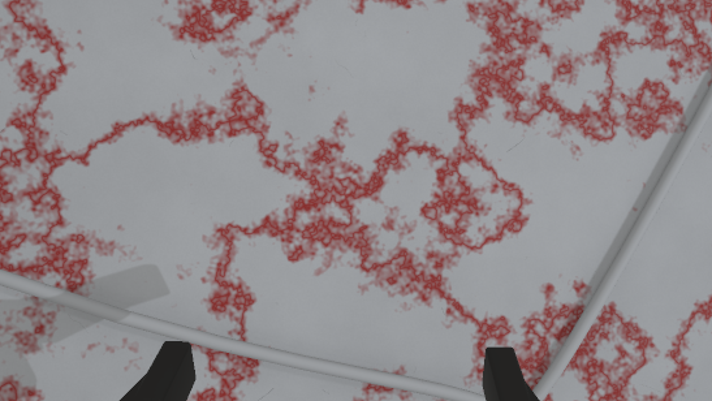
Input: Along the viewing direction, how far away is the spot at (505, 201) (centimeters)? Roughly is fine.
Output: ~25 cm
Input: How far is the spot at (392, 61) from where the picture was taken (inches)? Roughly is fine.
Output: ~10 in
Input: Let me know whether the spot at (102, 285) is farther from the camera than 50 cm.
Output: nope
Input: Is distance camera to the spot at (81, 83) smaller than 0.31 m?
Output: yep
